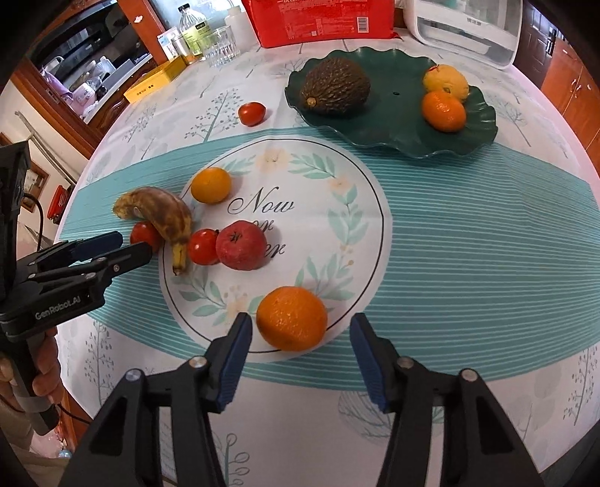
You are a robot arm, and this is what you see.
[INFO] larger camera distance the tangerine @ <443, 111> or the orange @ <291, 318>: the tangerine
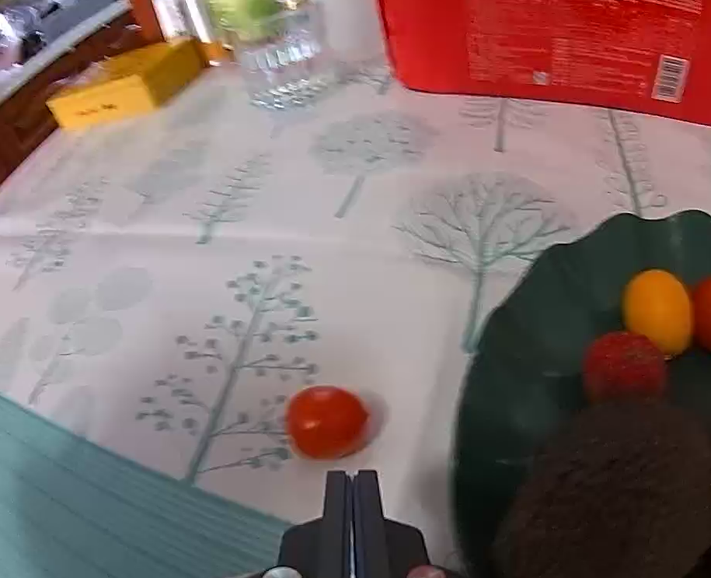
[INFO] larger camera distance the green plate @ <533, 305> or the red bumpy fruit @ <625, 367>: the green plate
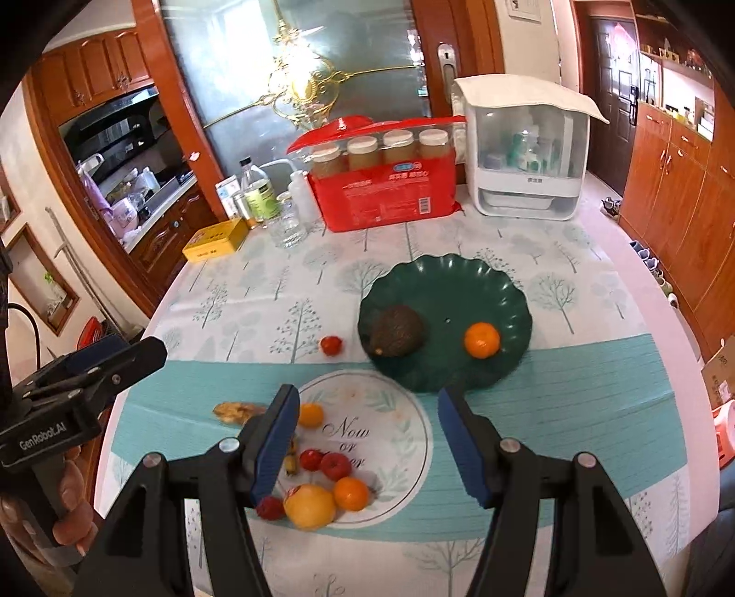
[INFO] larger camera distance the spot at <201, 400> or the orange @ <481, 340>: the spot at <201, 400>
